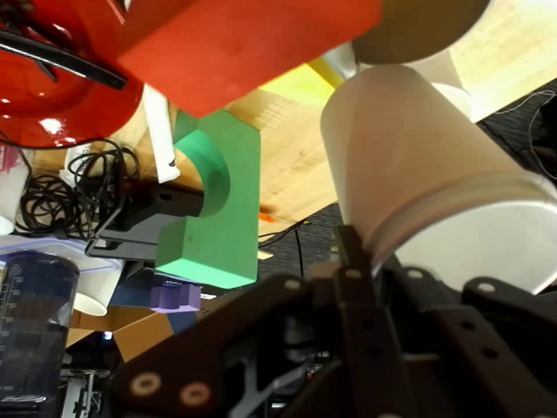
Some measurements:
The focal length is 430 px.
point (274, 71) compared to point (369, 90), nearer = point (274, 71)
estimated depth of point (411, 188) (cm) = 13.7
nearest to cam (point (90, 277)|point (250, 72)) = point (250, 72)
estimated depth of point (57, 306) (cm) = 54.7
Euclidean point (369, 90)–point (411, 188) (cm) = 6.7
measured depth of point (458, 312) (cm) = 10.1
Distance (point (250, 72), point (274, 71)) (cm) = 0.8
